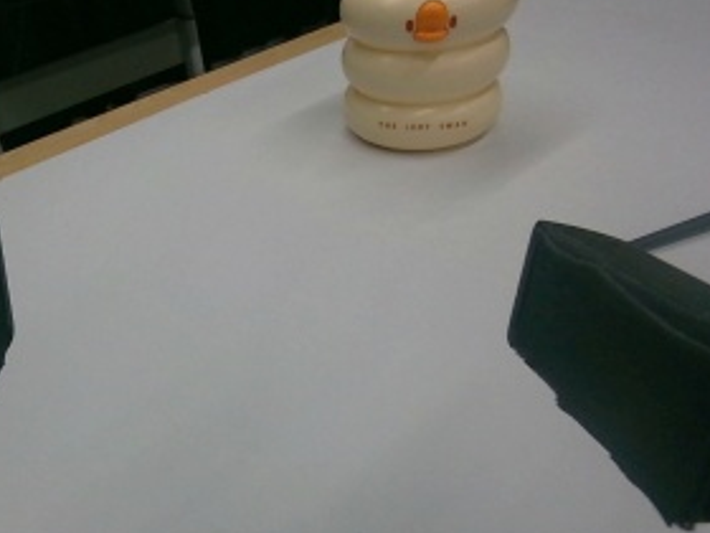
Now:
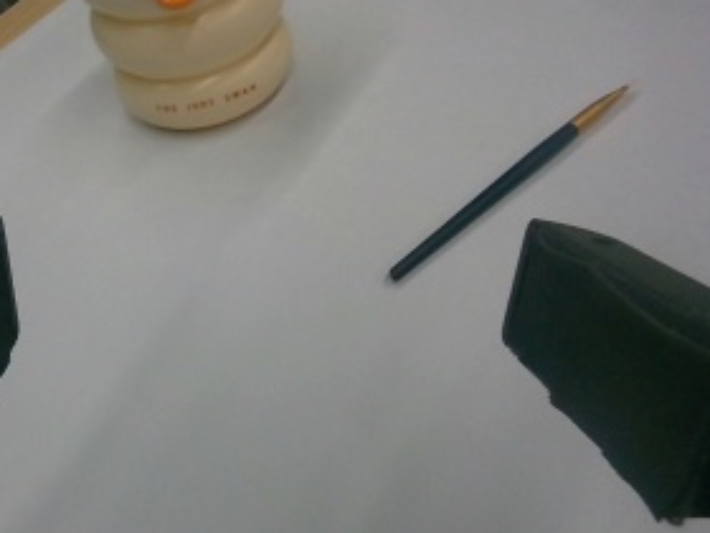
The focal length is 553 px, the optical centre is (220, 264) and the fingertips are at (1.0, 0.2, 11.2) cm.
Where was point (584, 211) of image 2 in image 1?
out of view
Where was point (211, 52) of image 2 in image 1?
[439, 86]
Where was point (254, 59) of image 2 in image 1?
[470, 103]
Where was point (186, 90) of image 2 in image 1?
[406, 114]
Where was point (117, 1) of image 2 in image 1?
[378, 32]
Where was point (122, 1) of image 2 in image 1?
[383, 32]
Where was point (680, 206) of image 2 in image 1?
out of view
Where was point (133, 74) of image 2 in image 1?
[364, 95]
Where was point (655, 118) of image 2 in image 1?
out of view
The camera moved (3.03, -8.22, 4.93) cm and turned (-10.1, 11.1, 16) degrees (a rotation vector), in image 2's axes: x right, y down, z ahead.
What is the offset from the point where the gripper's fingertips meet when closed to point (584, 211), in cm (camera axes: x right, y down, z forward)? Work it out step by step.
Match in image 1: out of view, so can't triangulate
Depth ≈ 21.7 cm
Right of the camera = (x - centre x) × depth / focal length = (584 - 220) × 21.7 / 553 = 14.3 cm
Down from the camera = (y - centre y) × depth / focal length = (211 - 264) × 21.7 / 553 = -2.1 cm
Offset = (right, down, depth) - fingertips = (14.3, -2.1, 21.7) - (1.0, 0.2, 11.2) = (13.3, -2.3, 10.5) cm
If I closed now, would that point be between the fingertips? no
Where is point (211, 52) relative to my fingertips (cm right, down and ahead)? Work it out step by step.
Match in image 1: (439, 86)
Lens distortion: small
Without the rotation = (439, 86) rotated by (10.1, -11.1, -16) degrees = (264, -59)
Parallax in y = -59 - 52 = -111 px
Pixels from centre = -59 - 264 = -323 px
Depth = (focal length × move down - pixels from centre × move ahead) / parallax = (553 × (-8.22) - (-323) × 4.93) / (-111) = (-4545.66 - (-1592.39)) / (-111) = -2953.27 / (-111) = 26.6 cm
Right of the camera = (x - centre x) × depth / focal length = (211 - 220) × 26.6 / 553 = -0.4 cm
Down from the camera = (y - centre y) × depth / focal length = (52 - 264) × 26.6 / 553 = -10.2 cm
Offset = (right, down, depth) - fingertips = (-0.4, -10.2, 26.6) - (1.0, 0.2, 11.2) = (-1.4, -10.4, 15.4) cm
If I closed now, would that point be between the fingertips? no
